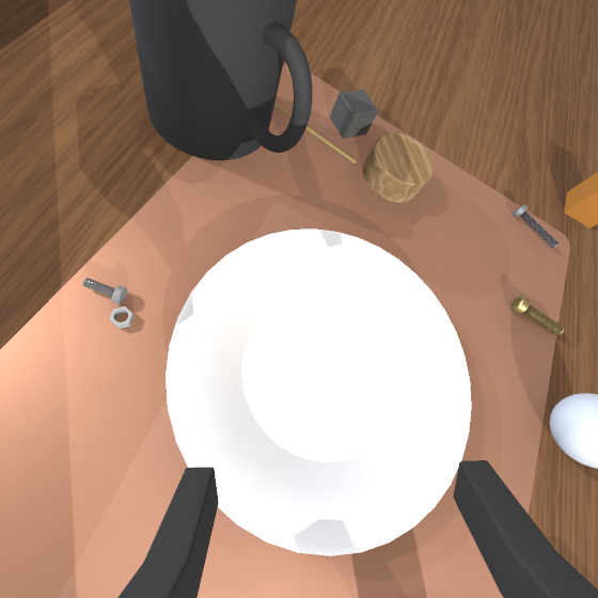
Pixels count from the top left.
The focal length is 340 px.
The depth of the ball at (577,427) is 0.198 meters.
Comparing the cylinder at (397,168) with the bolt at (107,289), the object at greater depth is the cylinder.
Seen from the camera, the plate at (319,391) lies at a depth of 0.192 meters.
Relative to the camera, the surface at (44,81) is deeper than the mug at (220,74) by 0.044 meters.
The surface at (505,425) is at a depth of 0.219 meters.
